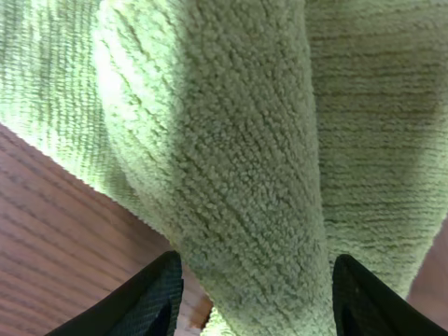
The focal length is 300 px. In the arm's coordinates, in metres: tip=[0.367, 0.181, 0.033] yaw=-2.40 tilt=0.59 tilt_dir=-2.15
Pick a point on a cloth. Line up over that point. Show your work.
Cloth: pixel (258, 118)
Spot straight below the gripper: (252, 274)
Gap right in the image: about 0.003 m
Gap up in the image: about 0.049 m
Image right, in the arm's axes = (cos(yaw), sin(yaw)) = (cos(-2.40), sin(-2.40)) = (-0.737, -0.675)
Image up, in the arm's axes = (-sin(yaw), cos(yaw)) = (0.675, -0.737)
Move = gap right * image right + gap up * image up = 0.003 * (-0.737, -0.675) + 0.049 * (0.675, -0.737) = (0.031, -0.038) m
Target = tip + move = (0.367, 0.181) + (0.031, -0.038) = (0.398, 0.143) m
Distance to move = sqrt(0.031^2 + (-0.038)^2) = 0.049 m
Lined up to begin with (within 0.02 m)? 0.049 >= 0.02, so no
